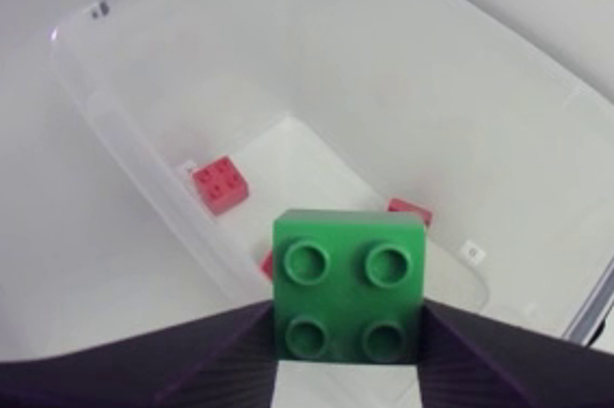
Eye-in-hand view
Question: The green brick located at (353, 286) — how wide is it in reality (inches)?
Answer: ~1.2 in.

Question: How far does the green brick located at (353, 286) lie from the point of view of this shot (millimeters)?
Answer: ~95 mm.

